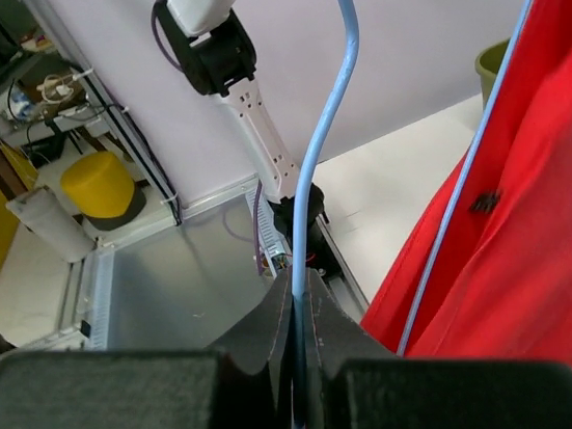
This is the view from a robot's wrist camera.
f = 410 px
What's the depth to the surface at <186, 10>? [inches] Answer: around 19.0 inches
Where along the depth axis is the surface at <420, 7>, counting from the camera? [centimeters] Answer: around 88.5 centimeters
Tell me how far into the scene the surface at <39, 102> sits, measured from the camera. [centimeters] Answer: around 208.8 centimeters
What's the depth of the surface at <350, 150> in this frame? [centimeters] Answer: around 105.4 centimeters
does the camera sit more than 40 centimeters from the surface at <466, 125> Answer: yep
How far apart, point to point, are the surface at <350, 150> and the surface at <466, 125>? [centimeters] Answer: around 28.6 centimeters
